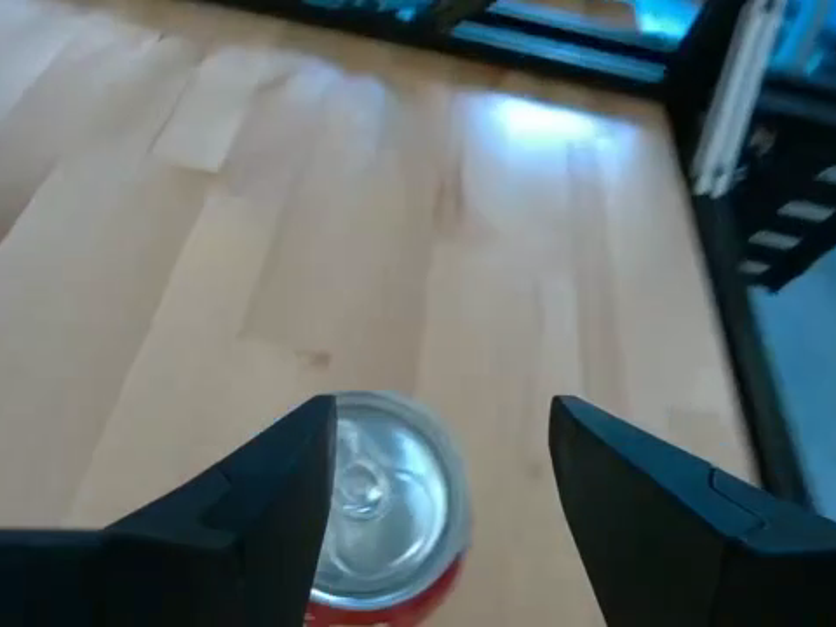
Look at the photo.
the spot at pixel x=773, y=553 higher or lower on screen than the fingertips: Lower.
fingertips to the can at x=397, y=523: Left: 0.8 cm, down: 3.8 cm, forward: 1.5 cm.
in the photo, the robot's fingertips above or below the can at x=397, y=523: Above.
